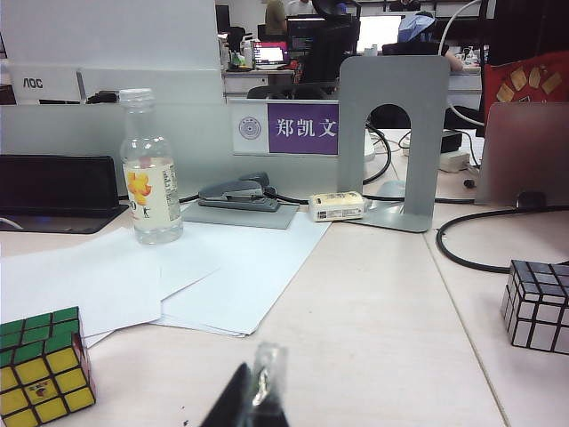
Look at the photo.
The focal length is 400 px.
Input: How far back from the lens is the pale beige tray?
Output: no pale beige tray in this image
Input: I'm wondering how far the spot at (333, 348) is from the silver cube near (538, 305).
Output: 17.6cm
